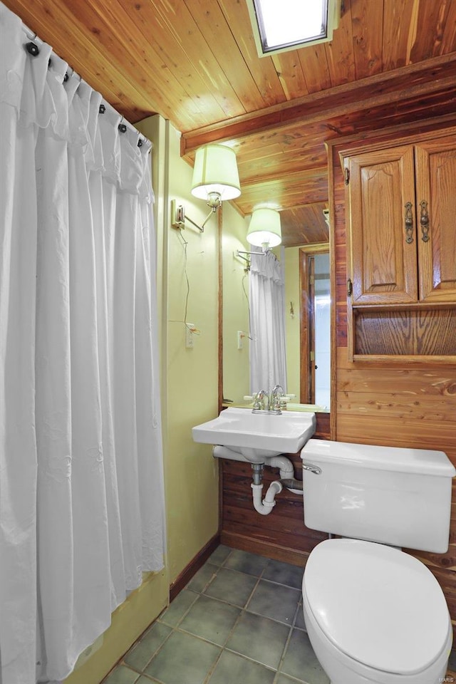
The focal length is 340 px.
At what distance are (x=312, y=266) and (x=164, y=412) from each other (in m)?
1.14

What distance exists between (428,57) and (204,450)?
6.91 ft

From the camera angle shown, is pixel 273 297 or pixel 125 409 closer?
pixel 125 409

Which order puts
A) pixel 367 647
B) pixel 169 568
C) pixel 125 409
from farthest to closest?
1. pixel 169 568
2. pixel 125 409
3. pixel 367 647

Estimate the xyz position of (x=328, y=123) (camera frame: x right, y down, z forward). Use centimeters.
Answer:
(47, -103, 161)

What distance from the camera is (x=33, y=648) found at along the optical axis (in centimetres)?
94

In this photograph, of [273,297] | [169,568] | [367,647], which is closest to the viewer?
[367,647]

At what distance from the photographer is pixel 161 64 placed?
138 cm

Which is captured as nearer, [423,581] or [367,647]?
[367,647]

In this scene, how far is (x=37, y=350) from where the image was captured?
107cm

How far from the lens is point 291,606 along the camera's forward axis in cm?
163

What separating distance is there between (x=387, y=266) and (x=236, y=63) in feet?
3.39

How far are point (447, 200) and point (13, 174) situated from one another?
156 centimetres

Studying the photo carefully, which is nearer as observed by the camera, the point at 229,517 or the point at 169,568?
the point at 169,568

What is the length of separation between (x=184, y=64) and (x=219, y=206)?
69cm

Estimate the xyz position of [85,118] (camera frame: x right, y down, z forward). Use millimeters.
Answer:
(-513, -806, 1229)

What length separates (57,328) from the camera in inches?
42.6

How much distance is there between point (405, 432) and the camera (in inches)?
62.2

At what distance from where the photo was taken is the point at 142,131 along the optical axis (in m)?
1.69

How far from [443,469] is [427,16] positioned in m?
1.61

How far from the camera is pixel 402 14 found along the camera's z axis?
117cm

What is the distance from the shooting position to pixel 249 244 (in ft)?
7.31

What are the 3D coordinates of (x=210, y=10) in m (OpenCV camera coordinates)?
(-0.06, -1.14, 1.18)
